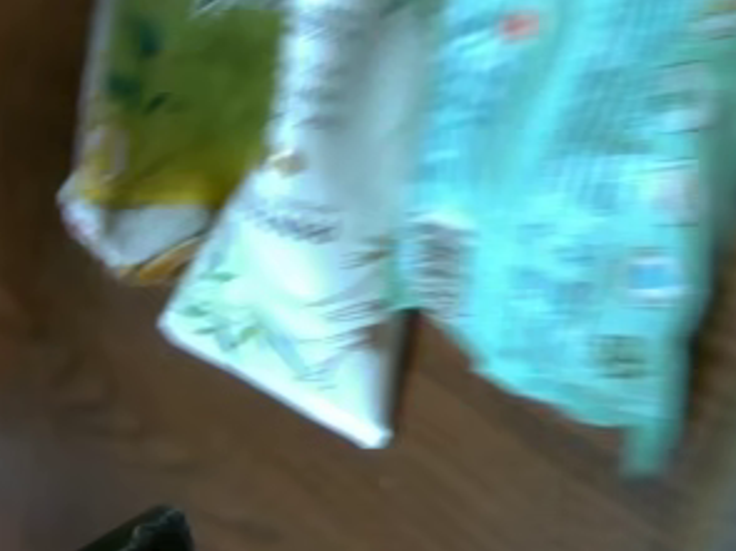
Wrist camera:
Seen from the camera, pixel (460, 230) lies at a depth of 0.18 m.
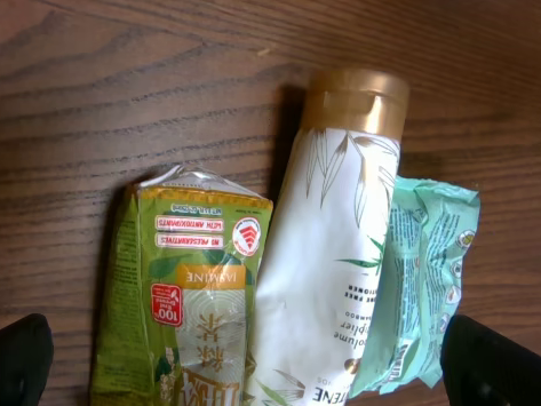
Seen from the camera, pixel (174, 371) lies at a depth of 0.14 m.
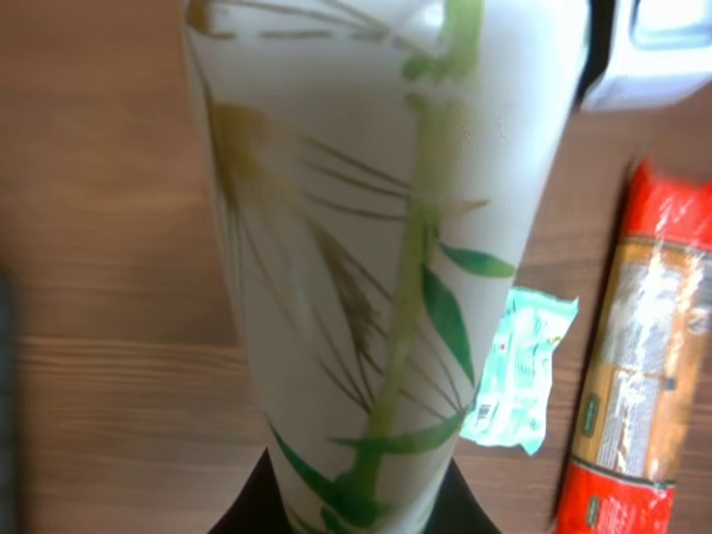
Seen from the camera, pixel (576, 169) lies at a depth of 0.41 m.
